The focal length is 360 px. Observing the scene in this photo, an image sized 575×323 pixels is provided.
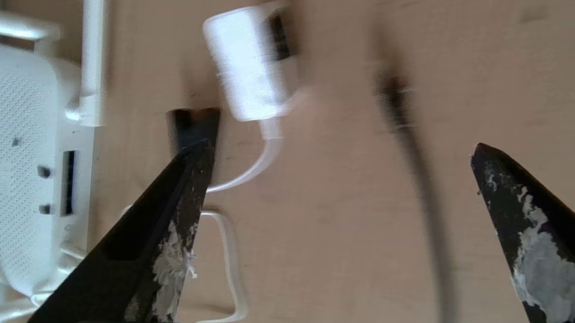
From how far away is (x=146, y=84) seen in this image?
11.40 inches

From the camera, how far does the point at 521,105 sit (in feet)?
0.62

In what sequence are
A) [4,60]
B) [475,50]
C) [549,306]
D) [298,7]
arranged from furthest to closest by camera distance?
[4,60] → [298,7] → [475,50] → [549,306]

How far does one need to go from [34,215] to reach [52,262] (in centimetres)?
4.3

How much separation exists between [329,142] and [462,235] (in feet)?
0.33

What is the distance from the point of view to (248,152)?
0.851 feet

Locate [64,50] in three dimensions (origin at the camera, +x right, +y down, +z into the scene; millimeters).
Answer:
(-190, -95, 322)

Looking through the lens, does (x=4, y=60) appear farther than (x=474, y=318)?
Yes

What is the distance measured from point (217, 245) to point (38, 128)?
0.17 metres

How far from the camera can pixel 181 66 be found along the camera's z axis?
27.5 centimetres

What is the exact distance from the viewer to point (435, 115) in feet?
0.68

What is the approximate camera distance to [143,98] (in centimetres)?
29.2

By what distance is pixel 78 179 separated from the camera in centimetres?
31.7

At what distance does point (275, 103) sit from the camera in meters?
0.20

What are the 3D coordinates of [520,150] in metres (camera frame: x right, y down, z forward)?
(0.129, -0.006, 0.190)

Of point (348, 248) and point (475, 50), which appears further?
point (348, 248)

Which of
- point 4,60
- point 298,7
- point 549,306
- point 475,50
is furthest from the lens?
point 4,60

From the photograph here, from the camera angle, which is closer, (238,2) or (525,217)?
(525,217)

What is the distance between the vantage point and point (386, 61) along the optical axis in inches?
8.44

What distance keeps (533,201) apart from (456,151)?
4.97 inches

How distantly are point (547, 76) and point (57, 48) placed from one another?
0.37 m

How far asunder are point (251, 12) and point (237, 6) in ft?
0.27

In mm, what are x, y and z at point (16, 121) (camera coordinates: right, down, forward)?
(-221, -33, 310)
